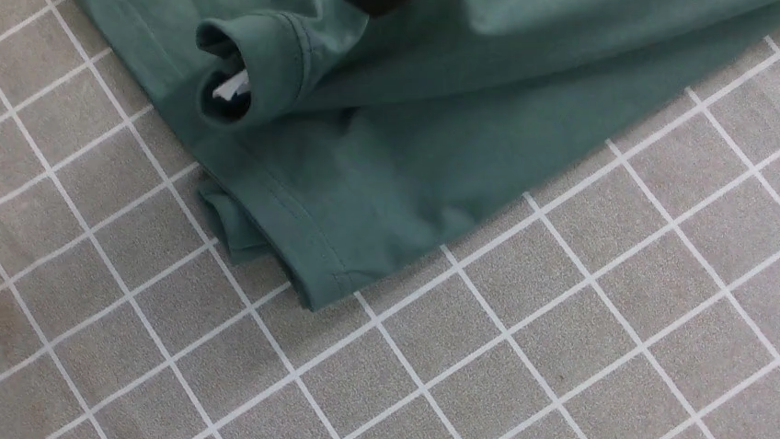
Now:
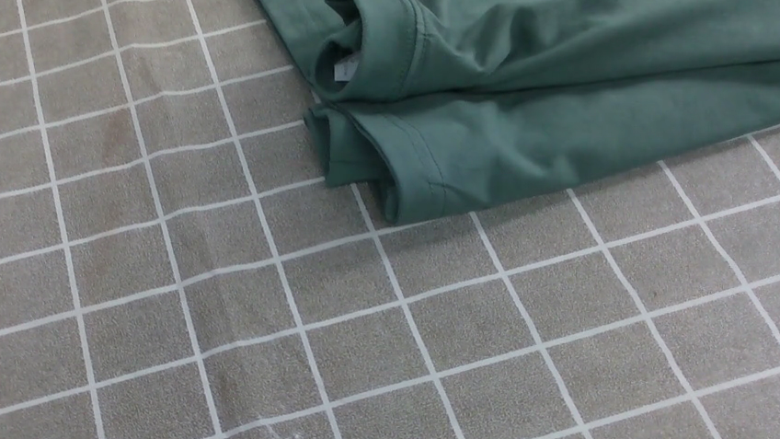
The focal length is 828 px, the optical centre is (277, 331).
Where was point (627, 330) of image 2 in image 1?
[544, 422]
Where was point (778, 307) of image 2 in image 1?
[672, 361]
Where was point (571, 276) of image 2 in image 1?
[485, 377]
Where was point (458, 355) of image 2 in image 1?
out of view
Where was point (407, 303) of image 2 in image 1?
out of view
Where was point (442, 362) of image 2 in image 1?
out of view
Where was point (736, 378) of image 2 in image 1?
out of view
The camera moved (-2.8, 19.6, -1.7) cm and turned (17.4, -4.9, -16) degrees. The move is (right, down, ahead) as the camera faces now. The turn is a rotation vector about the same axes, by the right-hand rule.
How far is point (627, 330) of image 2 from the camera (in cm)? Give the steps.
Match in image 1: (544, 422)
Lens distortion: small
Corrected for the turn = (544, 422) rotated by (-17.4, 4.9, 16) degrees = (577, 793)
Parallax in y = 793 - 330 = 463 px
Pixels from centre = 793 - 331 = 462 px
Depth = (focal length * move down - pixels from centre * move ahead) / parallax = (828 * 19.6 - 462 * (-1.7)) / 463 = (16228.8 - (-785.4)) / 463 = 17014.2 / 463 = 36.7 cm
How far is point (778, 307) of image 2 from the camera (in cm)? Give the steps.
Match in image 1: (672, 361)
Lens distortion: small
Corrected for the turn = (672, 361) rotated by (-17.4, 4.9, 16) degrees = (736, 766)
Parallax in y = 766 - 307 = 459 px
Pixels from centre = 766 - 331 = 435 px
Depth = (focal length * move down - pixels from centre * move ahead) / parallax = (828 * 19.6 - 435 * (-1.7)) / 459 = (16228.8 - (-739.5)) / 459 = 16968.3 / 459 = 37.0 cm
